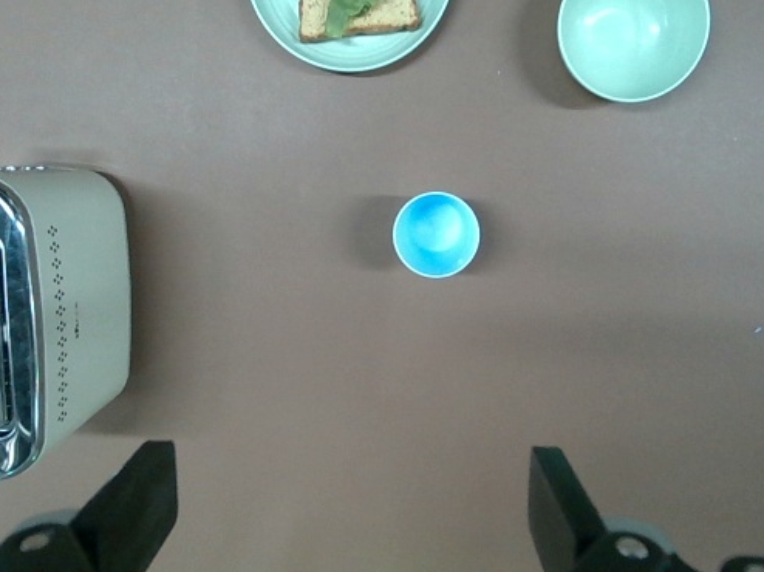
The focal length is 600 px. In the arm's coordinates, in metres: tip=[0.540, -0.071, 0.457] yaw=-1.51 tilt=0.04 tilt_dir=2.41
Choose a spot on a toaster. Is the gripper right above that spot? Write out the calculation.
Toaster: pixel (10, 254)
Going straight down, the gripper lands at: (394, 261)
Gap right in the image ~ -0.289 m
Gap up in the image ~ 0.033 m
Image right, in the arm's axes = (cos(yaw), sin(yaw)) = (cos(-1.51), sin(-1.51)) = (0.061, -0.998)
Image up, in the arm's axes = (-sin(yaw), cos(yaw)) = (0.998, 0.061)
Move = gap right * image right + gap up * image up = -0.289 * (0.061, -0.998) + 0.033 * (0.998, 0.061) = (0.015, 0.290) m
Target = tip + move = (0.540, -0.071) + (0.015, 0.290) = (0.555, 0.219) m
Length of the move = sqrt(0.015**2 + 0.290**2) = 0.290 m
Lined up (within 0.02 m)? 0.290 >= 0.02, so no
